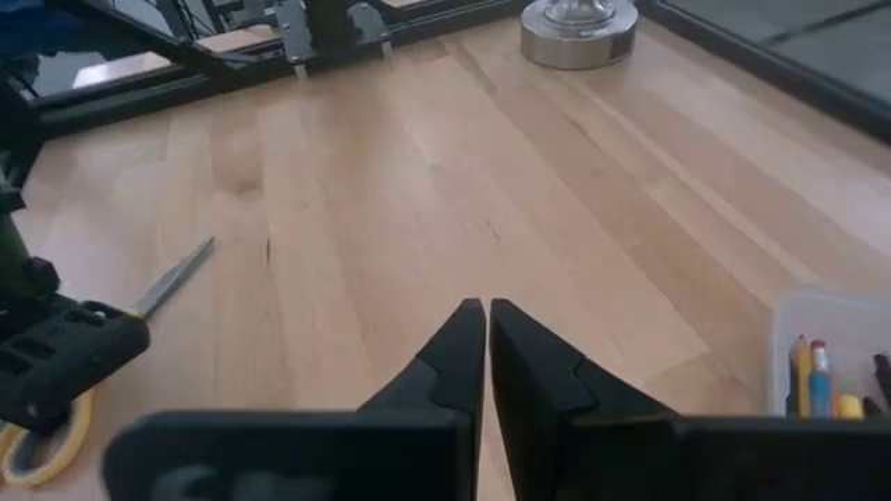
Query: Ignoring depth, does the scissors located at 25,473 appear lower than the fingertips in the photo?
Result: yes
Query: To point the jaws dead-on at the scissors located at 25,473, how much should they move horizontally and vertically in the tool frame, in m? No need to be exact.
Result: left 0.24m, down 0.15m
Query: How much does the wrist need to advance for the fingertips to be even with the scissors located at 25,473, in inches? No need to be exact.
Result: around 4in
